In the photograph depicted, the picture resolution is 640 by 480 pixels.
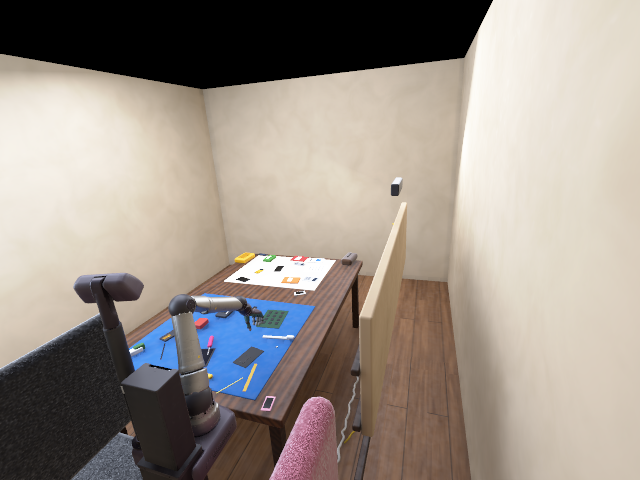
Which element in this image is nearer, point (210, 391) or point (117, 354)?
point (117, 354)

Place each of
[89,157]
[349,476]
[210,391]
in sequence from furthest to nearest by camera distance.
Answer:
[89,157], [349,476], [210,391]

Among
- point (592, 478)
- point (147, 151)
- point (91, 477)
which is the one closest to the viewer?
point (592, 478)

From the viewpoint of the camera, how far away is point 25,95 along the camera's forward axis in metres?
2.468

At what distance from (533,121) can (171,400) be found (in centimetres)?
144.4

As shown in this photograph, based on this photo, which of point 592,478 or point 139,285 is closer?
point 592,478

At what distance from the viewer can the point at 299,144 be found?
420.0cm

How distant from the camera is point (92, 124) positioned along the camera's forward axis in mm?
2969

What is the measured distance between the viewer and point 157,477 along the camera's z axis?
103.8 cm

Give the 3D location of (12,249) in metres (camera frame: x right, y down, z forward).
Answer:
(-2.348, 0.073, 2.435)

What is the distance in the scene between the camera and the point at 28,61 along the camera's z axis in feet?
8.125

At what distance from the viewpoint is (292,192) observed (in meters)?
4.446

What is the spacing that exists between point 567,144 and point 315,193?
3.656 meters

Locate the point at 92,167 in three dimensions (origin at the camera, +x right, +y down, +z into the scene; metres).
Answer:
(-2.132, -0.679, 2.988)

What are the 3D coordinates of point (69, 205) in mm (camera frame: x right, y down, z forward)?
(-2208, -304, 2810)

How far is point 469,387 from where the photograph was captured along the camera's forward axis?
203.3 cm

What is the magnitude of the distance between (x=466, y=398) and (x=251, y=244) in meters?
3.602

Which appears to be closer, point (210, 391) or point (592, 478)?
point (592, 478)

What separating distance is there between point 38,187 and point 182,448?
103.82 inches

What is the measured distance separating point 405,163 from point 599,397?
11.611 ft

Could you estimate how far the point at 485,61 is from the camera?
6.629 ft

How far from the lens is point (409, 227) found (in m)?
4.095

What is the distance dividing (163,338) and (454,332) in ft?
8.253
